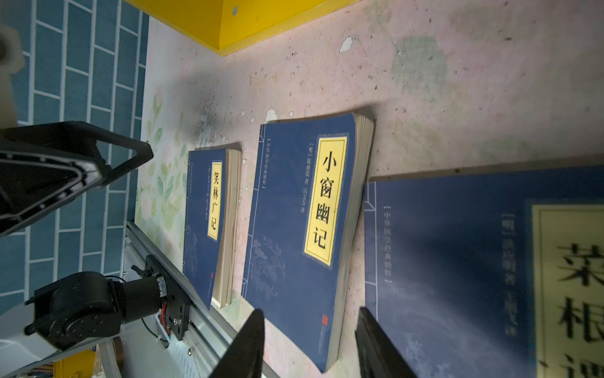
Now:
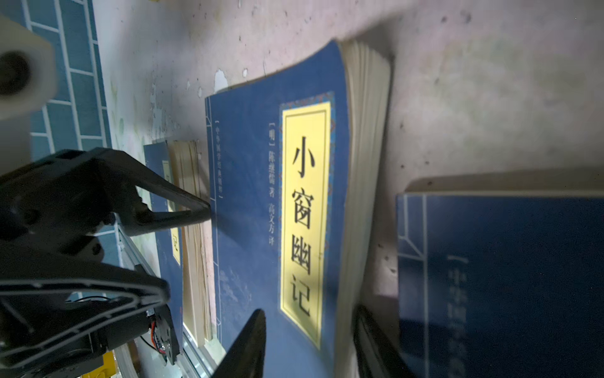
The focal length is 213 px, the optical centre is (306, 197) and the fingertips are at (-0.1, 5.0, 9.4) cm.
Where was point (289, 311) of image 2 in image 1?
[310, 251]
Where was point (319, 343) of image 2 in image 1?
[330, 262]
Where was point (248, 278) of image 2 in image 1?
[279, 239]
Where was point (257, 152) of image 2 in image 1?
[298, 159]
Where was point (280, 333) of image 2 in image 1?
[302, 268]
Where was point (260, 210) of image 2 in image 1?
[296, 192]
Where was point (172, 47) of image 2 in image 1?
[232, 87]
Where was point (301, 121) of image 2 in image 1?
[330, 144]
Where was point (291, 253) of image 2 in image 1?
[316, 214]
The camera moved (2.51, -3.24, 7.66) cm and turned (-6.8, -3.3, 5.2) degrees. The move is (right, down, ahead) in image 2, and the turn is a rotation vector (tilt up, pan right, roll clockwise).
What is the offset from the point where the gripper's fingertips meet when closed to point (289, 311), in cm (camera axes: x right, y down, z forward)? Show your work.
Match in image 1: (310, 251)
Lens distortion: small
Without the rotation = (310, 251) rotated by (6.8, 3.3, -5.2) degrees = (326, 224)
Parallax in y = 224 - 311 = -87 px
Pixels from centre = 224 - 197 = 27 px
Depth = (focal length * move down - pixels from centre * move ahead) / parallax = (213 * (-3.24) - 27 * 7.66) / (-87) = (-690.12 - 206.82) / (-87) = -896.94 / (-87) = 10.3 cm
Right of the camera ~ -0.9 cm
Down from the camera ~ 5.2 cm
From the fingertips = (right, down, depth) - fingertips = (-0.9, 5.2, 10.3) - (-0.1, 5.0, 9.4) = (-0.8, 0.2, 0.9) cm
Between the fingers? maybe
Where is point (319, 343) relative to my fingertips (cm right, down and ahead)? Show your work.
Match in image 1: (330, 262)
Lens distortion: small
Without the rotation = (330, 262) rotated by (6.8, 3.3, -5.2) degrees = (346, 233)
Parallax in y = 233 - 343 = -110 px
Pixels from centre = 233 - 197 = 36 px
Depth = (focal length * move down - pixels from centre * move ahead) / parallax = (213 * (-3.24) - 36 * 7.66) / (-110) = (-690.12 - 275.76) / (-110) = -965.88 / (-110) = 8.8 cm
Right of the camera ~ 0.5 cm
Down from the camera ~ 5.6 cm
From the fingertips = (right, down, depth) - fingertips = (0.5, 5.6, 8.8) - (-0.1, 5.0, 9.4) = (0.6, 0.6, -0.6) cm
Between the fingers? yes
